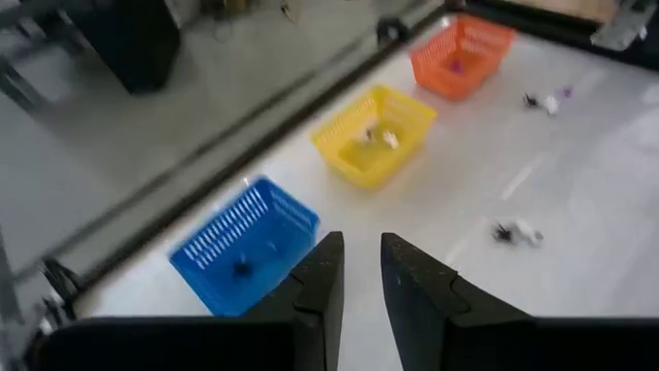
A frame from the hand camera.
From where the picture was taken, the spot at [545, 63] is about 22.7 inches away.
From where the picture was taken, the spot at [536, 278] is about 14.5 inches away.
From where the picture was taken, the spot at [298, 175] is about 20.1 inches away.
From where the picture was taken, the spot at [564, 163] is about 17.8 inches away.
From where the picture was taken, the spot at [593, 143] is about 18.2 inches away.
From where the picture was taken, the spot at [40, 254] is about 62.7 inches away.
